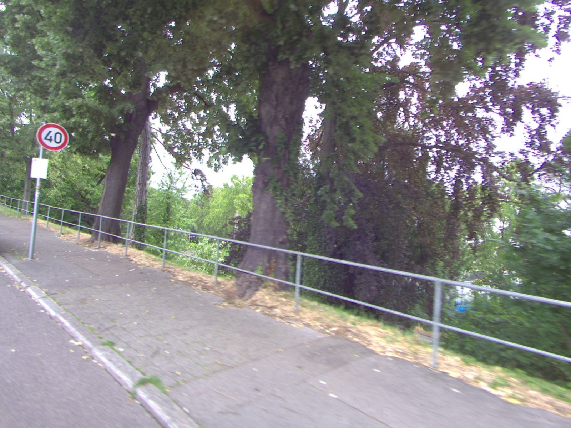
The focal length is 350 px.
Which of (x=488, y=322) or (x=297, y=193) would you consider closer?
(x=297, y=193)

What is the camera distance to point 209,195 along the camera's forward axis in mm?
21097

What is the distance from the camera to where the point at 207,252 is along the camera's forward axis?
25735 millimetres

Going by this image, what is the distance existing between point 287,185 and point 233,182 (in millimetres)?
73704

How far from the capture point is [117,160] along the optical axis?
11780 mm

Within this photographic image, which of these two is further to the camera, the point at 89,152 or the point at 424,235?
the point at 424,235

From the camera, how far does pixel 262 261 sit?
5.88 m

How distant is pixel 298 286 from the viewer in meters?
14.5

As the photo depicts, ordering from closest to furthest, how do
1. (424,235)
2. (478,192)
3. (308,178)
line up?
(478,192)
(424,235)
(308,178)

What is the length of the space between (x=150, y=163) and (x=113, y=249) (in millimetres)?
12230

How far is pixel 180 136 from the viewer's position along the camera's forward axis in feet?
50.3

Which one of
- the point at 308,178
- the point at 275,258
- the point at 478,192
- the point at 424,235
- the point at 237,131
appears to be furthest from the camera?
the point at 308,178

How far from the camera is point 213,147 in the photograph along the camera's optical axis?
15.3 meters

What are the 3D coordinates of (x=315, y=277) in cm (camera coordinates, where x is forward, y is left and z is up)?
(1114, -96, -196)

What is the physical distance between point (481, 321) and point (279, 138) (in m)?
5.43

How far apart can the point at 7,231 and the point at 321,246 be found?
11.4 meters

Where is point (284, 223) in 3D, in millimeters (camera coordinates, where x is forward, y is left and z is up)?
(6090, 13, -161)

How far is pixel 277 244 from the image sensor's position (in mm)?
5976

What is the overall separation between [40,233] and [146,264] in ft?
23.9

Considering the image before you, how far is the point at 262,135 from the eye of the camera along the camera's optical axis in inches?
237

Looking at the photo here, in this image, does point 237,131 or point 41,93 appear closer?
point 237,131

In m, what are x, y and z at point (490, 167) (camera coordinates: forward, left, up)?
(8.39, -4.92, 1.08)

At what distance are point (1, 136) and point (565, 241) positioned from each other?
22762 mm
